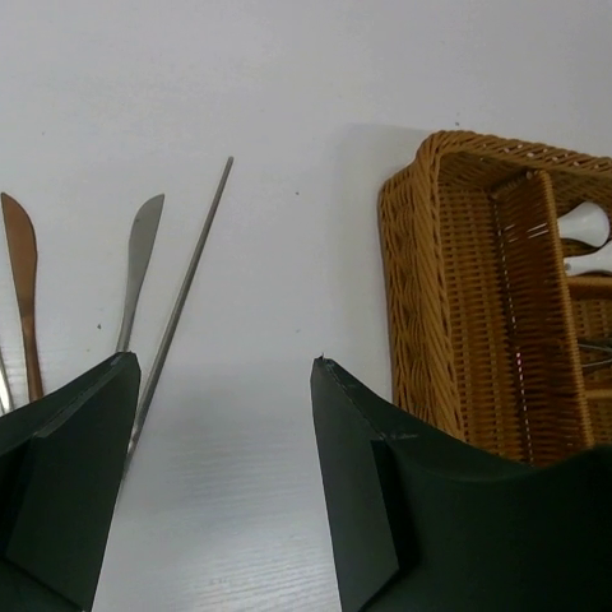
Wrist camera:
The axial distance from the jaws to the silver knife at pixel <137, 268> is 5.1 inches.
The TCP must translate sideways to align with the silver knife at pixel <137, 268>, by 2.3 inches to the left.
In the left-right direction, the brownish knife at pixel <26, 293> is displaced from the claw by 4.5 inches to the left.
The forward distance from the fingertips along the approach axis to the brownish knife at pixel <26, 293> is 3.9 inches.
